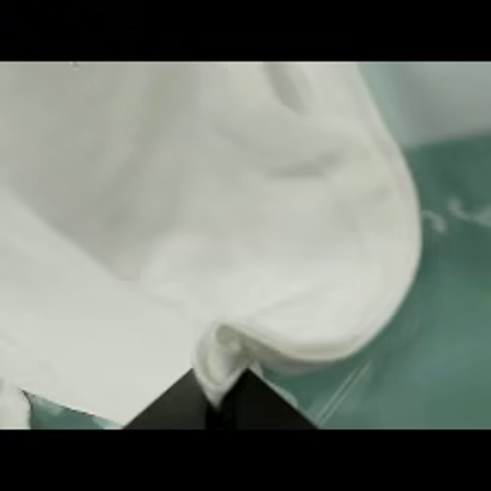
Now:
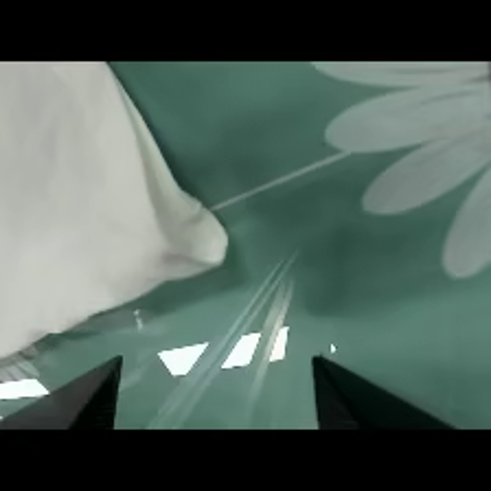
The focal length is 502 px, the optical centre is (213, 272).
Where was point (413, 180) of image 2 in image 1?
out of view
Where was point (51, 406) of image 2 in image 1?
on the gripper
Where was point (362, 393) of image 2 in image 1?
on the gripper
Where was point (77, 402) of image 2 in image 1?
on the gripper
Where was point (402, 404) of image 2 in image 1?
on the gripper
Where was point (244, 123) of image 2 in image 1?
out of view
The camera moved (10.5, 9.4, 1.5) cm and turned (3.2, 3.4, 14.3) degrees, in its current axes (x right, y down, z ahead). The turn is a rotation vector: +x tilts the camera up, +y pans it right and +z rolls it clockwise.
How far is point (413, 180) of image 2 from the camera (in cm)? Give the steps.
In image 1: out of view, so can't triangulate
Depth by eye ≈ 14.9 cm
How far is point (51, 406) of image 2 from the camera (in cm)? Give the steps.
In image 1: it moves with the camera, so can't triangulate
Depth by eye ≈ 14.5 cm
